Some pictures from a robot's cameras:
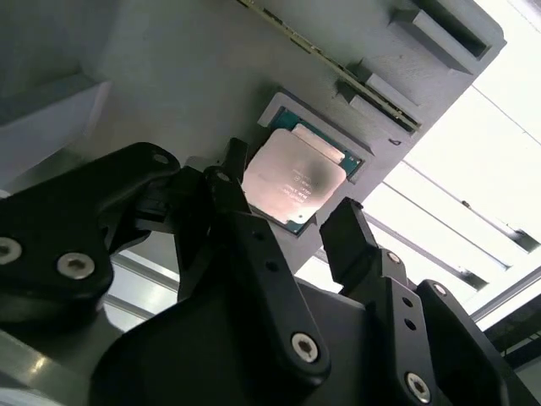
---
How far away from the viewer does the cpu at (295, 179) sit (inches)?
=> About 6.5 in.
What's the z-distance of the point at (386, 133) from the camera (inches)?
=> About 6.6 in.
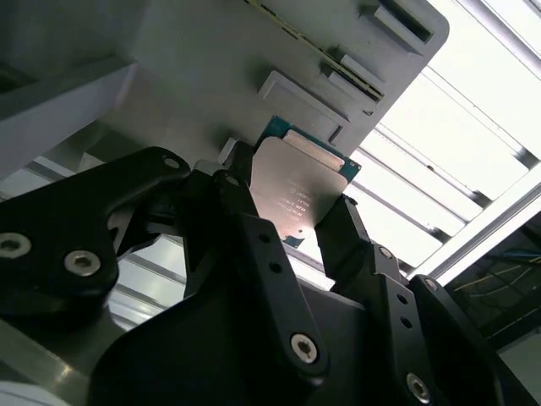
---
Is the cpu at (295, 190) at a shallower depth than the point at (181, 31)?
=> Yes.
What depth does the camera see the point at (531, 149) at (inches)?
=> About 9.0 in.
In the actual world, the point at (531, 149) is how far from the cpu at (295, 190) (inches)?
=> About 7.6 in.
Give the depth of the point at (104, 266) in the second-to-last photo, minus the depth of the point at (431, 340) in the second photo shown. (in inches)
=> -1.3 in.
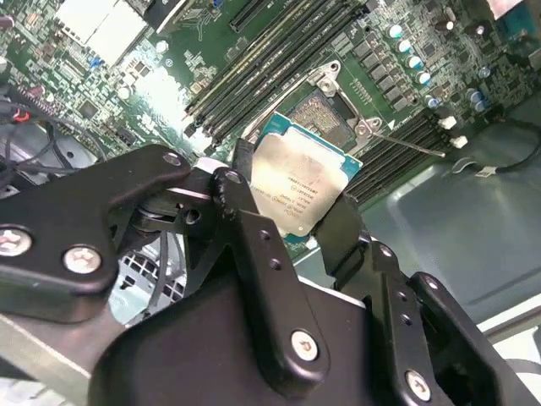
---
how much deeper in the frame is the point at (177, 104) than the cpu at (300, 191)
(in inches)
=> About 4.4 in.
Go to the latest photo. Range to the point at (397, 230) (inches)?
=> About 10.6 in.
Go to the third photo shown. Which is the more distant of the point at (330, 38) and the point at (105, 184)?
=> The point at (330, 38).
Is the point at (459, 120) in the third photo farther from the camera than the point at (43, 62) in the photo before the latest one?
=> Yes.
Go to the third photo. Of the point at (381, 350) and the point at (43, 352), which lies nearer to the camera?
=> The point at (43, 352).
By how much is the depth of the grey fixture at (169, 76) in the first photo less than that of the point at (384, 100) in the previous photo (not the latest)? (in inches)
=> 1.9 in.
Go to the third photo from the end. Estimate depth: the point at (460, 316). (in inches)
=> About 4.0 in.
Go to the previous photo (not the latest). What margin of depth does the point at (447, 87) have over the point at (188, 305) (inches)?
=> About 5.4 in.
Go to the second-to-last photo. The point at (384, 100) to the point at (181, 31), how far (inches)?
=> About 4.9 in.
